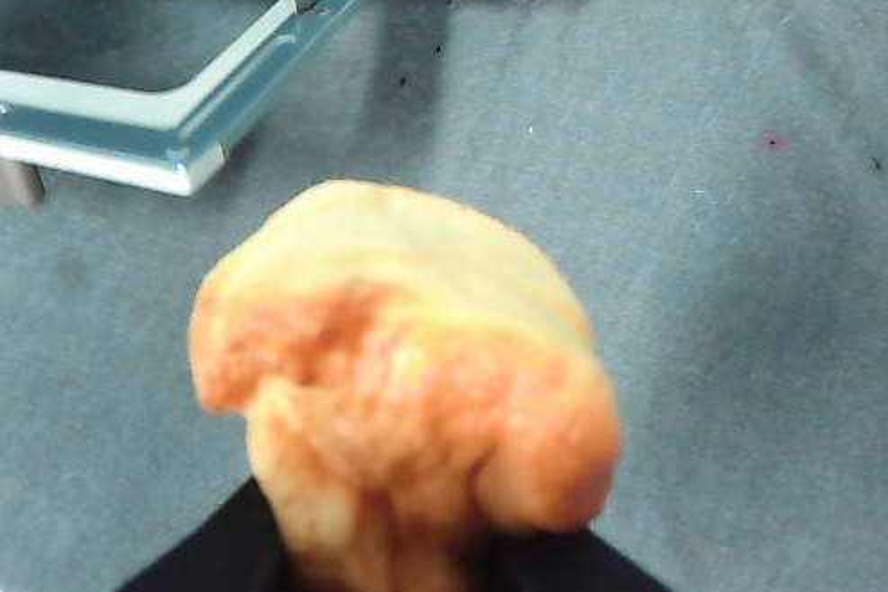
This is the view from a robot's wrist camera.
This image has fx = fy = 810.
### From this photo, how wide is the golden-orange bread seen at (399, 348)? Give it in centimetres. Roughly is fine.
roughly 4 centimetres

